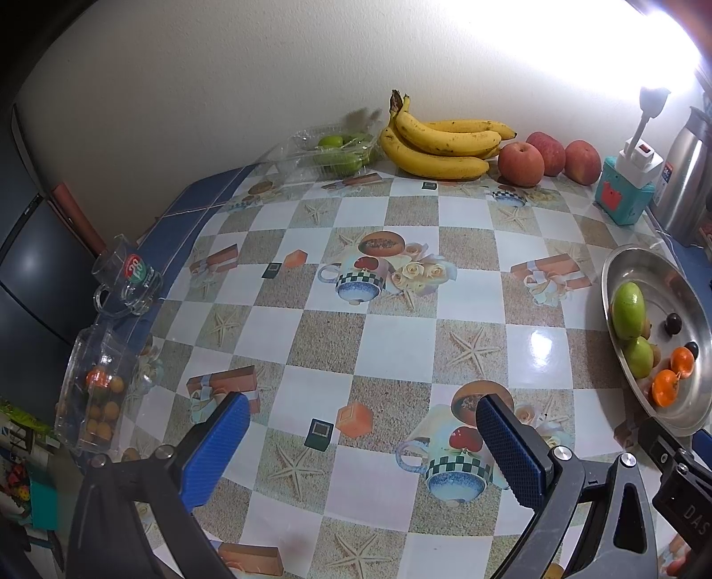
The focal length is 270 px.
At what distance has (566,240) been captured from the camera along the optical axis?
0.850 ft

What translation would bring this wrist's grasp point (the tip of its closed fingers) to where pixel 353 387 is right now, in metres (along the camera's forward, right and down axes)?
(0.094, -0.006, 0.027)

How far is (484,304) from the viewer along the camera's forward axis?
0.24 metres

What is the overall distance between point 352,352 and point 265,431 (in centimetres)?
10.7

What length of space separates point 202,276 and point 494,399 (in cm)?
38.6

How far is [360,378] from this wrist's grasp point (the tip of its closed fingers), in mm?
100

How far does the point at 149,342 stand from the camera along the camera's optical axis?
11.88 inches

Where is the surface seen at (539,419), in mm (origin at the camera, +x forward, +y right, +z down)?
(176, 146, 86)

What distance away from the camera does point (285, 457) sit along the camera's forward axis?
0.656ft

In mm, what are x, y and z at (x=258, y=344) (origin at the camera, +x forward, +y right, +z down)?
(265, -104, 32)

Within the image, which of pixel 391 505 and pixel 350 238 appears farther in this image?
pixel 350 238

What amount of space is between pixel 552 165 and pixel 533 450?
45.1 centimetres

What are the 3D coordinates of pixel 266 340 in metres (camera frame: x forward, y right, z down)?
(0.266, -0.095, 0.027)

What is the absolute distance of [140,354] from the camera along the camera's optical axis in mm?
294

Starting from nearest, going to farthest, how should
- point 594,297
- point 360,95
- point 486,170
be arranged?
point 594,297, point 486,170, point 360,95

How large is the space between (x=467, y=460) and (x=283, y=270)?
276 mm

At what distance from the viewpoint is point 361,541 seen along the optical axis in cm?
15.4

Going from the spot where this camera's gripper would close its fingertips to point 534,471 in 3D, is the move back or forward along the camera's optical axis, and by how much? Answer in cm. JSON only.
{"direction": "back", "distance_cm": 7.2}

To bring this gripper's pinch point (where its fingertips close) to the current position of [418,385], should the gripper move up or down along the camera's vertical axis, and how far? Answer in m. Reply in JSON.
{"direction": "down", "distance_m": 0.024}

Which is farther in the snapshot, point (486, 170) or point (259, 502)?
point (486, 170)

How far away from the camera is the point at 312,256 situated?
318 mm

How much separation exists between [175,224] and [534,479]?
659 mm

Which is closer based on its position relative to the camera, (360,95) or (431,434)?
(431,434)

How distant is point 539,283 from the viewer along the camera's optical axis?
0.24 metres

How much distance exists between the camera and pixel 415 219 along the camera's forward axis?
0.32 m

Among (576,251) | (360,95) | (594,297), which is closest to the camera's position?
(594,297)

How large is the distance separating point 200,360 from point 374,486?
0.23 metres
